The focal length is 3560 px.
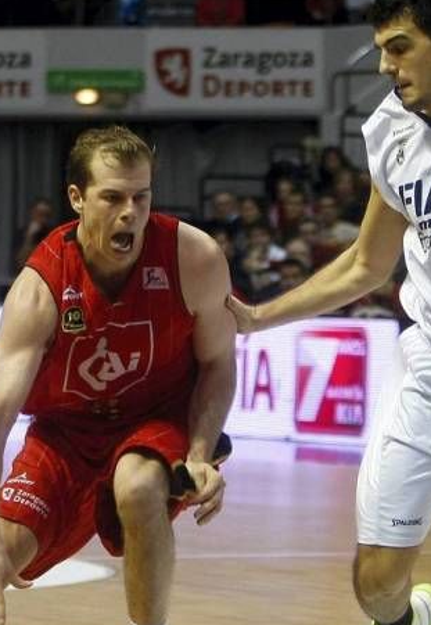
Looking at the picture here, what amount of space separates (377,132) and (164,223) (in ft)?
2.20

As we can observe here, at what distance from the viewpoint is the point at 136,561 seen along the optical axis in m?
9.59

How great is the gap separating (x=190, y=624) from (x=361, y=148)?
19974mm

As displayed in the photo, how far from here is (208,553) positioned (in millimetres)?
18319

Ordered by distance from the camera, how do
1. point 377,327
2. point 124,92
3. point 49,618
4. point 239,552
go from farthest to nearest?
point 124,92, point 377,327, point 239,552, point 49,618

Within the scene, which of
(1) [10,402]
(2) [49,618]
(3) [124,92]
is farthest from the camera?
(3) [124,92]

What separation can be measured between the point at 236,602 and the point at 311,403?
502 inches

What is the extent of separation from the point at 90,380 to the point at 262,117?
88.8 feet

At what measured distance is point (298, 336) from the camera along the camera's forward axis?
27.8 meters

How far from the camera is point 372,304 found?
93.7 ft

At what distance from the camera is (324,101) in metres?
34.7

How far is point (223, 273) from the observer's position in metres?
9.86

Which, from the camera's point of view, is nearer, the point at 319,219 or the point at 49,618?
the point at 49,618

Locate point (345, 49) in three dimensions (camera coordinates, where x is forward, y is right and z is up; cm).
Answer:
(3432, 125, 254)

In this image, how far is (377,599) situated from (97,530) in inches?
32.5

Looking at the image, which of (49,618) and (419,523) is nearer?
(419,523)

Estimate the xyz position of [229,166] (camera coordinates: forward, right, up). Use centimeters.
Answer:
(3812, 15, 156)

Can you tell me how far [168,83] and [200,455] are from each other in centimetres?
2628

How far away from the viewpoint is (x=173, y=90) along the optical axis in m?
35.7

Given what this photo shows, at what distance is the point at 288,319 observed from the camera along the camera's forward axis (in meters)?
10.2

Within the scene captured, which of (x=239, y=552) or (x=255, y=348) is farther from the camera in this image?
(x=255, y=348)

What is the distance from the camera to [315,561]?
1763cm

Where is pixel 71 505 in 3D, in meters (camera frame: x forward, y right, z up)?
(9.69, -0.39, -0.52)
